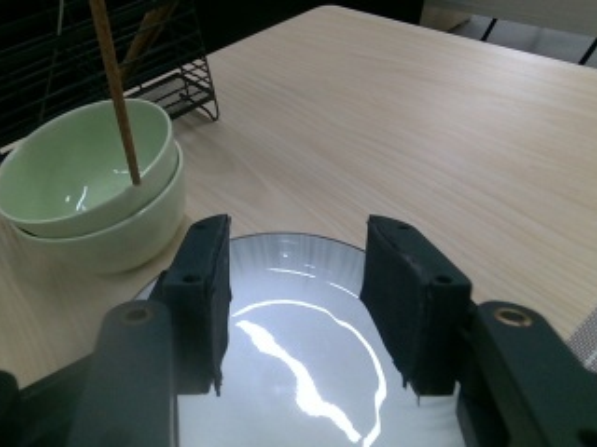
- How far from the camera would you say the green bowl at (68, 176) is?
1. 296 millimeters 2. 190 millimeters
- 1. 296 millimeters
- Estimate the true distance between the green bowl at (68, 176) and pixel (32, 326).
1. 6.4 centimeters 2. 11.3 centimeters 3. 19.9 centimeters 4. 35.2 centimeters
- 2. 11.3 centimeters
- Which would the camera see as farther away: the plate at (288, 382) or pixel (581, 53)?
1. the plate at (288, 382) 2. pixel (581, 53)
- 2. pixel (581, 53)
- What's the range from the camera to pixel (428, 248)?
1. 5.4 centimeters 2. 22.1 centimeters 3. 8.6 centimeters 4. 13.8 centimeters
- 3. 8.6 centimeters
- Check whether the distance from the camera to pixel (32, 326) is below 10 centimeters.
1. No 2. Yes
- 1. No
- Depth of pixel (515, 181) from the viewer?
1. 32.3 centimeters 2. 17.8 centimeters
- 1. 32.3 centimeters
